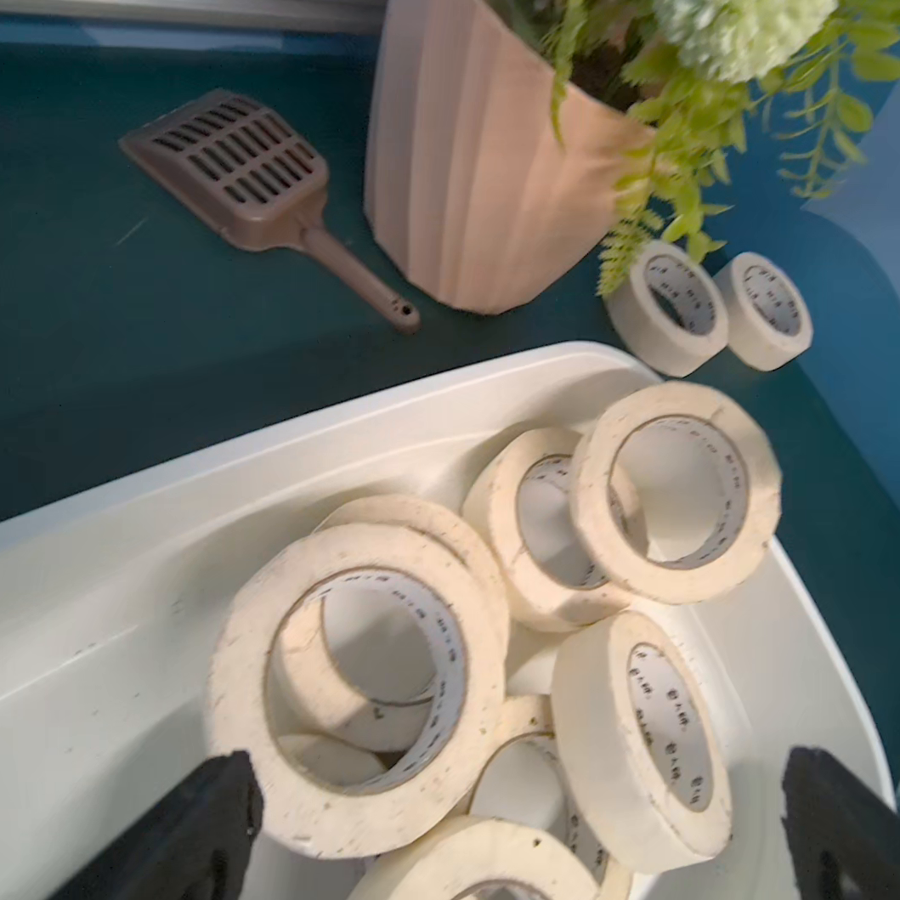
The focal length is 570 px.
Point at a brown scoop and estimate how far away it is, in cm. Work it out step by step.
Position in the image: (237, 166)
Opposite edges: (255, 251), (327, 167)
Span in pixels = √((327 - 255)² + (251 - 167)²) = 111 px
Physical span ≈ 6.8 cm
Distance = focal length × physical span / span in pixels = 570 × 6.8 / 111 = 34.9 cm
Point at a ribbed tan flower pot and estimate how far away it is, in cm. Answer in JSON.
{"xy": [486, 205], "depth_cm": 32.4}
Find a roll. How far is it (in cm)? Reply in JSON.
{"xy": [639, 753], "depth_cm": 25.6}
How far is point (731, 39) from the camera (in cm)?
18.5
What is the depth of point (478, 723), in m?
0.230
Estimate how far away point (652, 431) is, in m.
0.330
